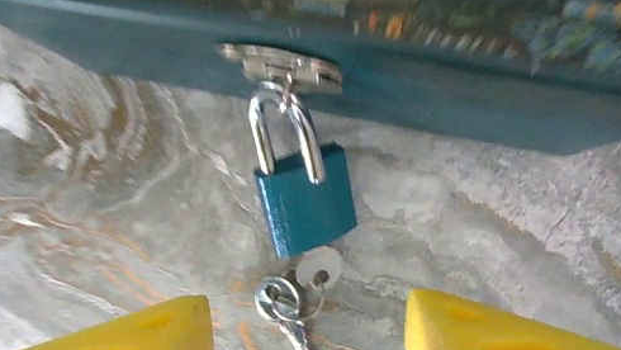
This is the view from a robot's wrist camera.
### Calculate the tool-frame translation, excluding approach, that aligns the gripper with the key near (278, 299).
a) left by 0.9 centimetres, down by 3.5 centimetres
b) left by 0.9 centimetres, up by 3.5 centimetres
a

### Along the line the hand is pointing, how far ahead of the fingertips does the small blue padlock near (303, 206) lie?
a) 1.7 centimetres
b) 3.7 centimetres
b

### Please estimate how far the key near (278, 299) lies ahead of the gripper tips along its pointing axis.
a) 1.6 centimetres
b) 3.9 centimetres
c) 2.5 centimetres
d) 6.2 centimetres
b

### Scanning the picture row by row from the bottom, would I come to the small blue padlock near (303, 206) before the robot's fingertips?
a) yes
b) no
b

